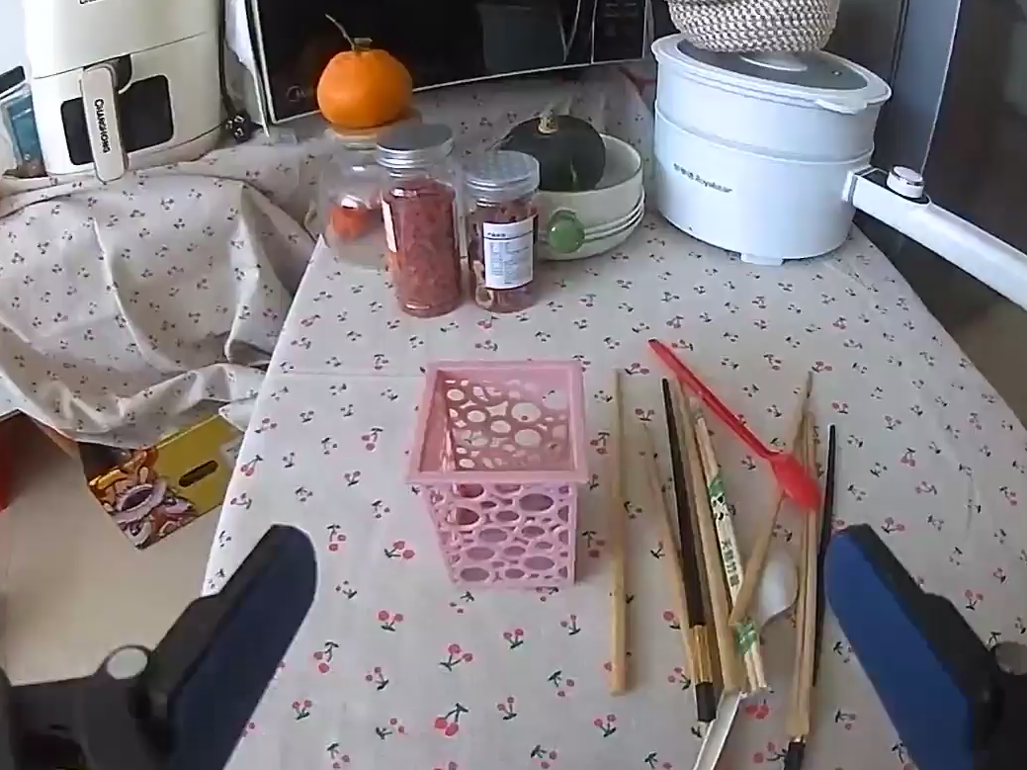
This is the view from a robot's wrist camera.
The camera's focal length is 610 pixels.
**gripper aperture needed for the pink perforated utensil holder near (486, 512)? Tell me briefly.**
Looks like 2.9 in.

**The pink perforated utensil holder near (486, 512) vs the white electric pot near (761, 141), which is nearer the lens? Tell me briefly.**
The pink perforated utensil holder is closest.

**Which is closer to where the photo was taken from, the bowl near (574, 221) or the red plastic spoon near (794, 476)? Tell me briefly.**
That would be the red plastic spoon.

